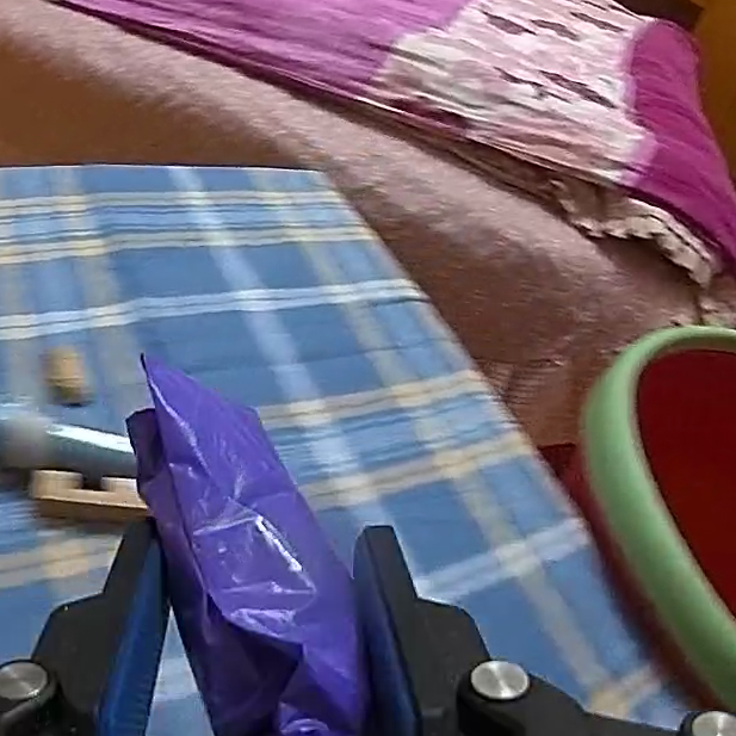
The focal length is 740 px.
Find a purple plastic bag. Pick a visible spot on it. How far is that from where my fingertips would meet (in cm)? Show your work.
Where the fingertips would meet: pixel (269, 546), depth ~ 13.1 cm
Purple plastic bag: pixel (263, 591), depth ~ 10.1 cm
Ahead = object depth - fingertip depth = 10.1 - 13.1 = -3.0 cm
Right of the fingertips ~ -0.1 cm
Down from the fingertips ~ -0.1 cm
Total distance = sqrt(ahead**2 + right**2 + down**2) = sqrt((-3.0)**2 + (-0.1)**2 + (-0.1)**2) = 3.0 cm
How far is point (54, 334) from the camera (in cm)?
28.2
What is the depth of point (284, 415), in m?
0.282
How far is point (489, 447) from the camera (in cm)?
29.7
